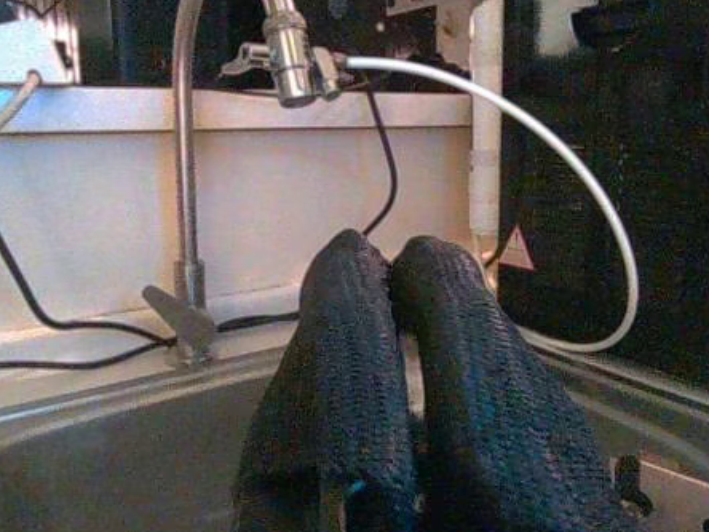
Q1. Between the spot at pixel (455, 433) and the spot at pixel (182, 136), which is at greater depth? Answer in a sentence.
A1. Of the spot at pixel (455, 433) and the spot at pixel (182, 136), the one sitting further away is the spot at pixel (182, 136).

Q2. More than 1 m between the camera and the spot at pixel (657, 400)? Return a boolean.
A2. false

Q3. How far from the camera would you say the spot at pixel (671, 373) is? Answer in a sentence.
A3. From the lens, the spot at pixel (671, 373) is about 0.519 m away.

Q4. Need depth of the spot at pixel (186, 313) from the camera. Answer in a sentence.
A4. The spot at pixel (186, 313) has a depth from the camera of 0.504 m.

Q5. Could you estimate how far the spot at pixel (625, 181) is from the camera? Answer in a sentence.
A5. Along the camera's viewing axis, the spot at pixel (625, 181) is 0.523 m out.

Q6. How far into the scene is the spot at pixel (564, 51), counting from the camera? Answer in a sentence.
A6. The image puts the spot at pixel (564, 51) at a depth of 0.552 m.

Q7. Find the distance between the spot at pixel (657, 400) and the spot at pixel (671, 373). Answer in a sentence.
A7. A string stretched from the spot at pixel (657, 400) to the spot at pixel (671, 373) would measure 0.041 m.

